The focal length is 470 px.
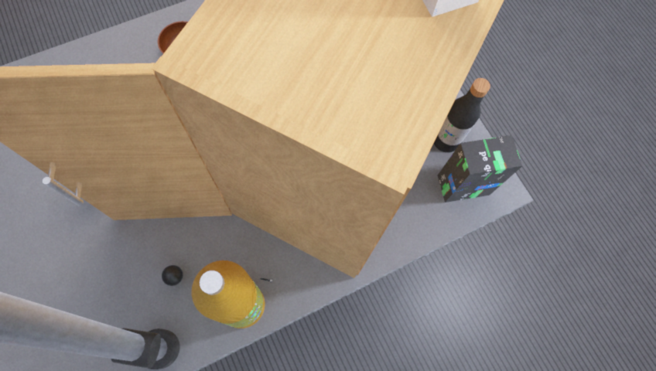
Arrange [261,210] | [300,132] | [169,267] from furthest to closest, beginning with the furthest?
[169,267] > [261,210] > [300,132]

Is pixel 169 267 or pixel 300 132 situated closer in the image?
pixel 300 132

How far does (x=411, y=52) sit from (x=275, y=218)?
0.412 meters

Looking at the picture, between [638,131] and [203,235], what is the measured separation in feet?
5.838

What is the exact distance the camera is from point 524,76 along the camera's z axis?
195.2 centimetres

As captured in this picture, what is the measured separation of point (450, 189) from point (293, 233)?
33.7 cm

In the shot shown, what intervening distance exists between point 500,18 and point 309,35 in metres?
1.807

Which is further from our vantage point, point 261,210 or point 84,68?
point 261,210

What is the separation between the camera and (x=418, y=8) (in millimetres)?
527

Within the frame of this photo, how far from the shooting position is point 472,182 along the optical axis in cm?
90.0

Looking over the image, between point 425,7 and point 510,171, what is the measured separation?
451 mm

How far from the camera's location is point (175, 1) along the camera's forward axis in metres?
2.015

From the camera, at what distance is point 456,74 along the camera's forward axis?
50.0cm

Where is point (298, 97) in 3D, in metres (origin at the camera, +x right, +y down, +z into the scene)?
(-0.030, -0.090, 0.484)

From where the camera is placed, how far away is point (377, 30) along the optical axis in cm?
51.5

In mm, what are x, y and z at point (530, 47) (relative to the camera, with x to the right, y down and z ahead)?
(855, -583, 2002)

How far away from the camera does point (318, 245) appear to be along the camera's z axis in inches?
33.20

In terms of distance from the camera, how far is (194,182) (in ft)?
2.589

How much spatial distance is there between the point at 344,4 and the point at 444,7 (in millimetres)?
109

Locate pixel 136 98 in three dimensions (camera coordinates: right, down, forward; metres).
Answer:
(-0.214, -0.097, 0.530)

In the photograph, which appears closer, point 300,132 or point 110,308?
point 300,132

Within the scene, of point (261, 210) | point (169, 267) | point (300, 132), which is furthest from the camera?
point (169, 267)

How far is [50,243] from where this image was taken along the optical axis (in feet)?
3.116
